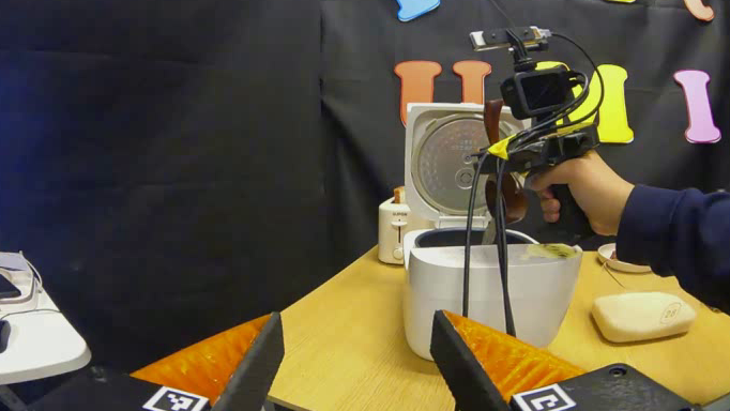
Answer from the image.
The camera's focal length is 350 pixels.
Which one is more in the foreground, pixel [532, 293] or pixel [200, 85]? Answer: pixel [532, 293]
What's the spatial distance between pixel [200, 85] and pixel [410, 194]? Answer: About 63.5 centimeters, straight-line.
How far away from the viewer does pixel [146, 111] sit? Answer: 67.1 centimeters.
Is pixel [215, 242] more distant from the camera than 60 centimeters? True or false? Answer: true
